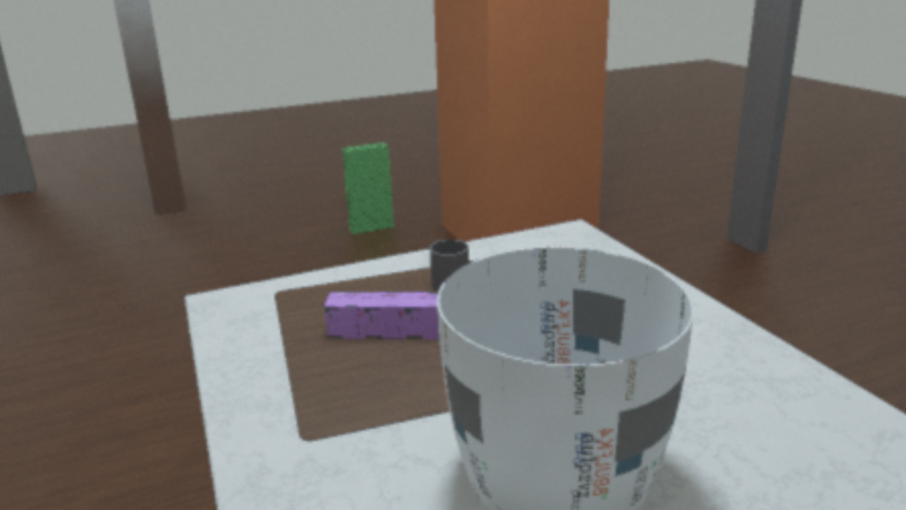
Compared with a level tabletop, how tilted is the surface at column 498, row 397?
Approx. 88°
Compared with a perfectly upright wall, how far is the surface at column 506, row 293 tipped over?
Approx. 2°
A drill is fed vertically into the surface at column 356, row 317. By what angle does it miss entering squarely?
Approx. 90°
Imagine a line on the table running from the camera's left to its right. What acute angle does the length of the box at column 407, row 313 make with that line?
Approx. 4°
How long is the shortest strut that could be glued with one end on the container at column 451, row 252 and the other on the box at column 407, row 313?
Approx. 3.6 inches
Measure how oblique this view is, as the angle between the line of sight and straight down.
Approx. 66°
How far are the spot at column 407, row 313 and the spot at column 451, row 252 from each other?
Approx. 7.6 inches
